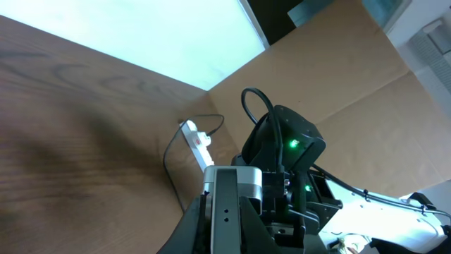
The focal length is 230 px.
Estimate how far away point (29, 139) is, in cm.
33.2
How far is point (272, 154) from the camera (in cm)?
23.8
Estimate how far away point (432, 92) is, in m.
2.744
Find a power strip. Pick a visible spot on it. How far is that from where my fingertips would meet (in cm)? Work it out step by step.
Where the fingertips would meet: pixel (224, 208), depth ≈ 9.5 cm
Power strip: pixel (198, 140), depth ≈ 72.3 cm
Ahead = object depth - fingertip depth = 72.3 - 9.5 = 62.8 cm
Right of the fingertips ≈ -9.0 cm
Down from the fingertips ≈ 0.5 cm
Total distance = sqrt(ahead^2 + right^2 + down^2) = sqrt(62.8^2 + (-9.0)^2 + 0.5^2) = 63.4 cm
